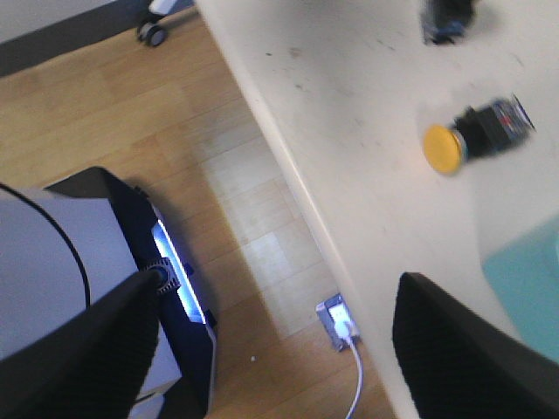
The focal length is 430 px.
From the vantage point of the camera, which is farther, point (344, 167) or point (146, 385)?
point (146, 385)

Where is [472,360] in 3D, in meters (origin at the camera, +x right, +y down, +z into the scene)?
(0.035, 0.029, 0.078)

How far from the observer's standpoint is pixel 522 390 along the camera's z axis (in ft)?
0.211

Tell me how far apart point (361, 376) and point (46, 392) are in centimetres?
112.0

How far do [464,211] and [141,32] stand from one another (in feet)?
3.386

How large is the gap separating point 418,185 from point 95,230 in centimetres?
59.1

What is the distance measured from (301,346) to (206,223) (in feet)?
1.296

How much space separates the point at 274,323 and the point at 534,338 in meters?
0.831

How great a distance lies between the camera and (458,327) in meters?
0.086

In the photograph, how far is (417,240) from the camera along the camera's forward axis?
34.6 centimetres

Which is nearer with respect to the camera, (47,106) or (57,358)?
(57,358)

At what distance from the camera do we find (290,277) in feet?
3.650

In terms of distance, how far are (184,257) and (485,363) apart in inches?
42.02

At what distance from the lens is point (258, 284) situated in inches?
43.52

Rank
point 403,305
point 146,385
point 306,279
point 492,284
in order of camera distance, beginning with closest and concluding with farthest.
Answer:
point 403,305
point 492,284
point 146,385
point 306,279

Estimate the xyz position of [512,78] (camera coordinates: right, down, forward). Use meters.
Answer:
(0.208, -0.107, 0.382)

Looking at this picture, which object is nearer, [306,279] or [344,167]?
[344,167]

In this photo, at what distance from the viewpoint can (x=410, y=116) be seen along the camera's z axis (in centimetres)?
37.0

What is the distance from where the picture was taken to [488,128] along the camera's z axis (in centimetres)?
33.6

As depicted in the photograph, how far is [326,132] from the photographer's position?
36.3 centimetres

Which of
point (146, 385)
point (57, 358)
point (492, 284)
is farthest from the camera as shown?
point (146, 385)

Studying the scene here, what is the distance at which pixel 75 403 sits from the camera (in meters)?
0.071

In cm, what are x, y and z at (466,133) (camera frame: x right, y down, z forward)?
(14.7, -5.0, 33.4)
